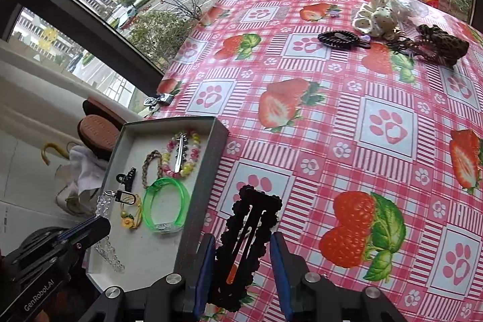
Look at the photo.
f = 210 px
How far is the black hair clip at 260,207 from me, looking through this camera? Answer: The camera sees the black hair clip at 260,207 at a depth of 4.8 in.
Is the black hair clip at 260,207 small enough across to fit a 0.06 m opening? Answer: Yes.
